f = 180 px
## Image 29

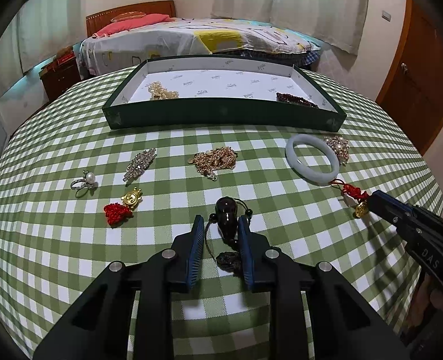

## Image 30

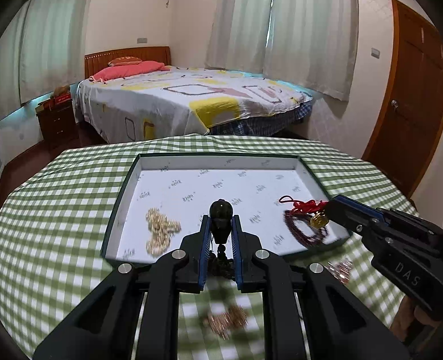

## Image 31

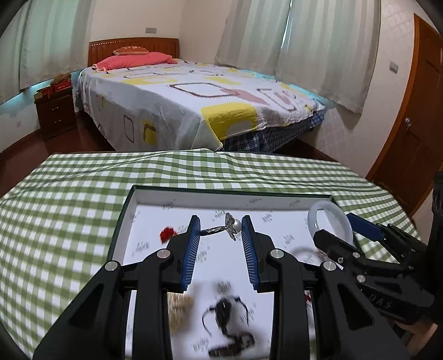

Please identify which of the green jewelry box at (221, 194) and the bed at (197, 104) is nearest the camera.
The green jewelry box
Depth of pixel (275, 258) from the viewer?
7.2 centimeters
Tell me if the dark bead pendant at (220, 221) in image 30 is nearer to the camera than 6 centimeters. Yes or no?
No
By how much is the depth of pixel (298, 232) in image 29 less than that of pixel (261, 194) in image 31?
12.3 centimeters
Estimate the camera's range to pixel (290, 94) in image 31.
105.7 centimeters
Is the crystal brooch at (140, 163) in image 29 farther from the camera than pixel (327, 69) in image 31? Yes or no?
No
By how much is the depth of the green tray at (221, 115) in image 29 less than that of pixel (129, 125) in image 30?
51.1 centimeters
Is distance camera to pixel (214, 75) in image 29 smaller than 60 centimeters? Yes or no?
Yes
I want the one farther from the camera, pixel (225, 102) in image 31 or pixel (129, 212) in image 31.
Pixel (225, 102) in image 31
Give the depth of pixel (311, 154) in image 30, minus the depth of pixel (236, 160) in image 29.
31.1 centimeters
